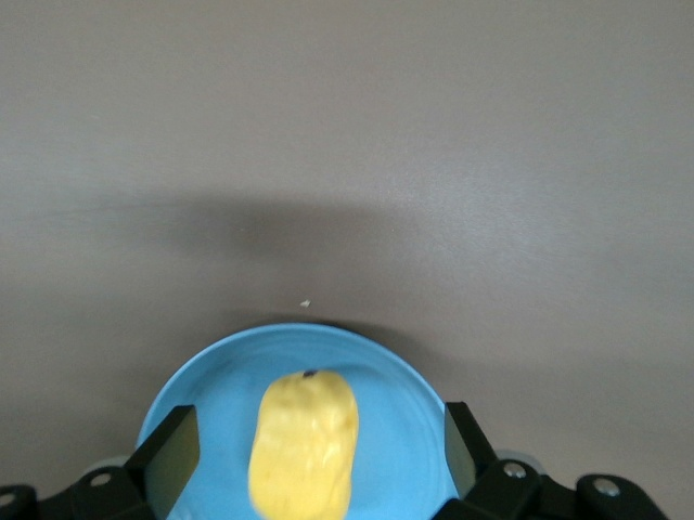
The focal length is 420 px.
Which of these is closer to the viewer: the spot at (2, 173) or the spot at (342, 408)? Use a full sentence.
For the spot at (2, 173) versus the spot at (342, 408), closer to the camera is the spot at (342, 408).
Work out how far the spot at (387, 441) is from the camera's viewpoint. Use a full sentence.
Seen from the camera, the spot at (387, 441) lies at a depth of 0.256 metres.
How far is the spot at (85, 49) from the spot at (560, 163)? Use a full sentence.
The distance from the spot at (85, 49) to the spot at (560, 163) is 0.297 metres.
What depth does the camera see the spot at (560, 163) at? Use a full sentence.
The spot at (560, 163) is at a depth of 0.245 metres.
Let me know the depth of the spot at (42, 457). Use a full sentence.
The spot at (42, 457) has a depth from the camera of 0.279 metres.
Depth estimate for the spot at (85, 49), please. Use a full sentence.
Relative to the camera, the spot at (85, 49) sits at a depth of 0.257 metres.
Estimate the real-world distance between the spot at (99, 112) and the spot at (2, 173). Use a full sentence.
The spot at (2, 173) lies at a distance from the spot at (99, 112) of about 0.076 metres.
